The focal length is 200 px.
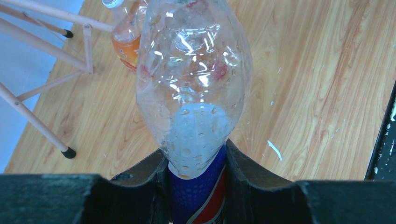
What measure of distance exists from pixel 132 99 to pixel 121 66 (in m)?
0.09

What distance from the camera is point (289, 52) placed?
31.9 centimetres

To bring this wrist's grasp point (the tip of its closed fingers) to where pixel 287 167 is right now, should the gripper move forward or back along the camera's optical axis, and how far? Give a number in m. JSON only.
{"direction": "forward", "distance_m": 0.135}

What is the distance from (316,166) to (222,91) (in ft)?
0.85

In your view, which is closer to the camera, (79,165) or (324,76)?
(324,76)

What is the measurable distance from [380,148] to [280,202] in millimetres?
306

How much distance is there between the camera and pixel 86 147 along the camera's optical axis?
430 millimetres

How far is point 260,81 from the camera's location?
1.069 ft

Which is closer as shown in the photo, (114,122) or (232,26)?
(232,26)

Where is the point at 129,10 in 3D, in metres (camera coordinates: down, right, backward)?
(-0.120, -0.083, -0.232)

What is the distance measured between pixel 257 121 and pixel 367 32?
7.83 inches

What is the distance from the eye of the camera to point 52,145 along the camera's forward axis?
0.47 m

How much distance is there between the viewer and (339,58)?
0.29 metres

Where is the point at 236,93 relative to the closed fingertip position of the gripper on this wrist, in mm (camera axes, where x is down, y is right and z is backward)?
(-25, 15, 72)

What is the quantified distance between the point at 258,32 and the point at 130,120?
0.29 meters

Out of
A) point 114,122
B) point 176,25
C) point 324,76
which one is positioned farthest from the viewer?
point 114,122

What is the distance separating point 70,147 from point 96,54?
0.741ft

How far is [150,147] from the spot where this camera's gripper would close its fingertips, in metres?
0.24

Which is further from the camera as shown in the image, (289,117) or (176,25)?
(289,117)

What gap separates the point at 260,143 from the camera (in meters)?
0.30

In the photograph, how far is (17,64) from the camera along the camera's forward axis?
1.627ft

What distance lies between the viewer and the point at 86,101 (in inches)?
18.18

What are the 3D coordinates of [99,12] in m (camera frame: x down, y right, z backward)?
(-0.263, -0.264, -0.518)

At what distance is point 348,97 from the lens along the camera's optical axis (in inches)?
10.86

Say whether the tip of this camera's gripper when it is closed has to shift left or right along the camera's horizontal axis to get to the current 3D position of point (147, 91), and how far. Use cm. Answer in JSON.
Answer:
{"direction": "left", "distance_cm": 2.0}

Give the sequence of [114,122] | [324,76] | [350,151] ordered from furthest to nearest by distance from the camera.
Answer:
[114,122] → [324,76] → [350,151]

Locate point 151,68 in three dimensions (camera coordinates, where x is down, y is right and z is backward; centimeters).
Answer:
(-1.7, -1.9, -7.8)
